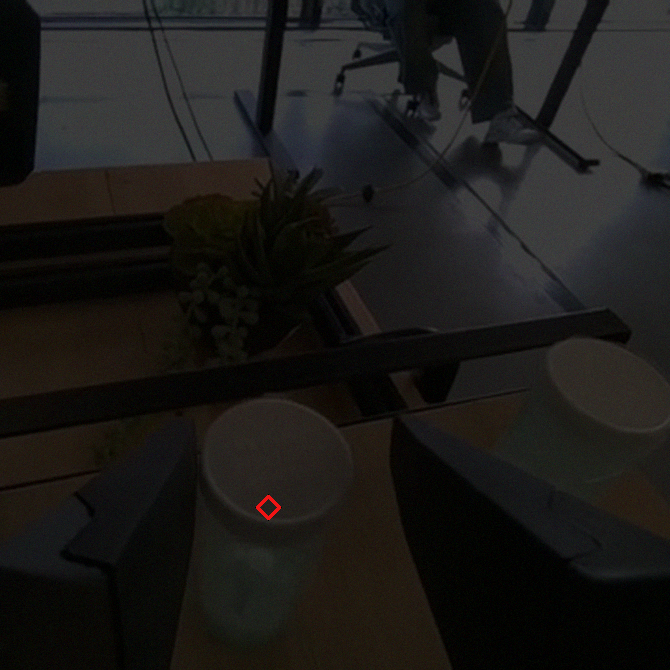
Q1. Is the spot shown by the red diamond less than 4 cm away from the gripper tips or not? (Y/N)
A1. Y

